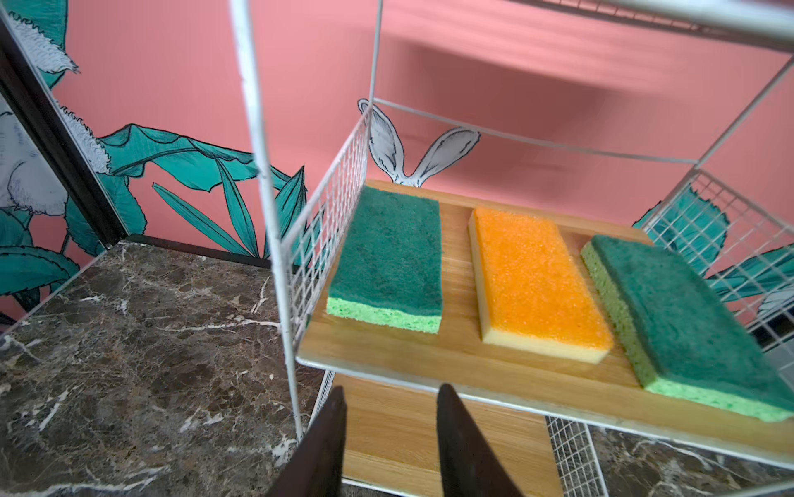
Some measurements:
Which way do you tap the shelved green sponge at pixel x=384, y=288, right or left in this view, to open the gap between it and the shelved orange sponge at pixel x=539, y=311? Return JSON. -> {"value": "left"}
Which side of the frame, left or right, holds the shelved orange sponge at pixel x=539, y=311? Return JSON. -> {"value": "right"}
